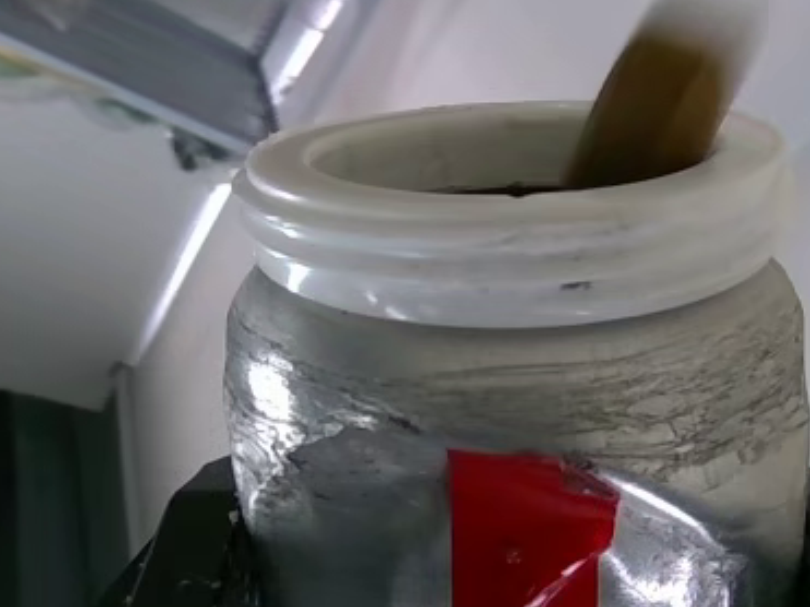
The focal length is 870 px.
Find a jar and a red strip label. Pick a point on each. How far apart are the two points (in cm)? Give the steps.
Jar: pixel (518, 396), depth ≈ 5.8 cm
Red strip label: pixel (533, 520), depth ≈ 6.0 cm
Difference across the image ≈ 0.9 cm
Depth difference = 6.0 - 5.8 = 0.2 cm
Straight-line distance = √(difference across the image² + depth difference²) = √(0.9² + 0.2²) = 0.9 cm
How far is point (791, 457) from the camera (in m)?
0.07
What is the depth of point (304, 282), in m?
0.06
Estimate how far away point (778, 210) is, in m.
0.06
